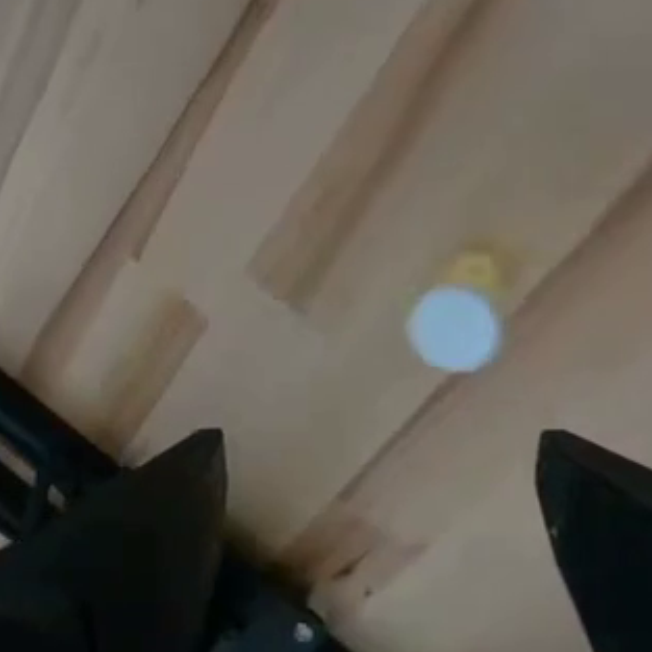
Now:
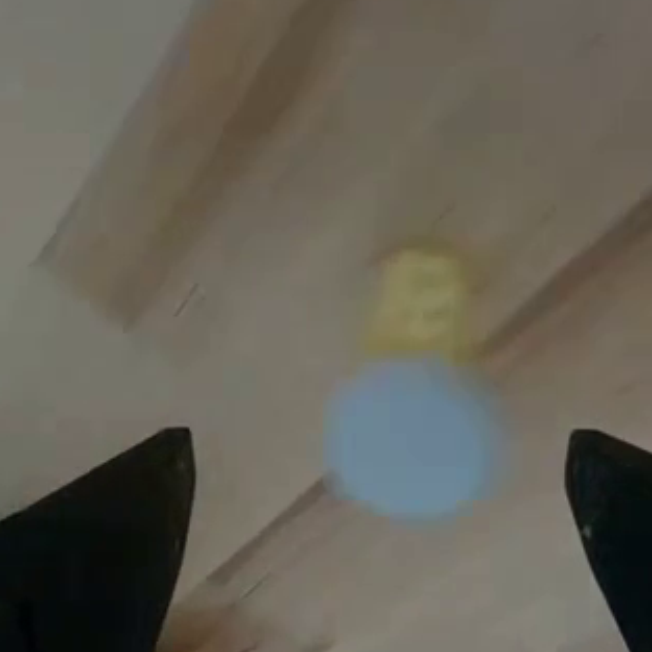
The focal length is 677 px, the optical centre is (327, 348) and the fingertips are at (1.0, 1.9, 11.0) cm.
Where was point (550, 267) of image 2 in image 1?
[553, 259]
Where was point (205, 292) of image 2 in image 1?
[343, 286]
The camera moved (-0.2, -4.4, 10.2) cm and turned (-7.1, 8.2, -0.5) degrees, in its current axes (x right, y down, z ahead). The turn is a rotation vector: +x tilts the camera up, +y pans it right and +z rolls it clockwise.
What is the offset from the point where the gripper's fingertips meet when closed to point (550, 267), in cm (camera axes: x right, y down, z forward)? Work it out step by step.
Match in image 1: (553, 259)
Lens distortion: small
Without the rotation = (553, 259) rotated by (7.1, -8.2, 0.5) degrees = (455, 178)
Parallax in x = 455 - 550 = -95 px
Pixels from centre = 455 - 327 = 128 px
Depth = (focal length × move right - pixels from centre × move ahead) / parallax = (677 × (-0.2) - 128 × 10.2) / (-95) = (-135.4 - 1305.6) / (-95) = -1441 / (-95) = 15.2 cm
Right of the camera = (x - centre x) × depth / focal length = (550 - 327) × 15.2 / 677 = 5.0 cm
Down from the camera = (y - centre y) × depth / focal length = (267 - 348) × 15.2 / 677 = -1.8 cm
Offset = (right, down, depth) - fingertips = (5.0, -1.8, 15.2) - (1.0, 1.9, 11.0) = (4.0, -3.7, 4.2) cm
Between the fingers? no
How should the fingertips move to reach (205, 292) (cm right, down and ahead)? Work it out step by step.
Match in image 1: (343, 286)
Lens distortion: small
Without the rotation = (343, 286) rotated by (7.1, -8.2, 0.5) degrees = (246, 199)
Parallax in y = 199 - 292 = -93 px
Pixels from centre = 199 - 348 = -149 px
Depth = (focal length × move down - pixels from centre × move ahead) / parallax = (677 × (-4.4) - (-149) × 10.2) / (-93) = (-2978.8 - (-1519.8)) / (-93) = -1459 / (-93) = 15.7 cm
Right of the camera = (x - centre x) × depth / focal length = (205 - 327) × 15.7 / 677 = -2.8 cm
Down from the camera = (y - centre y) × depth / focal length = (292 - 348) × 15.7 / 677 = -1.3 cm
Offset = (right, down, depth) - fingertips = (-2.8, -1.3, 15.7) - (1.0, 1.9, 11.0) = (-3.8, -3.2, 4.7) cm
Between the fingers? no
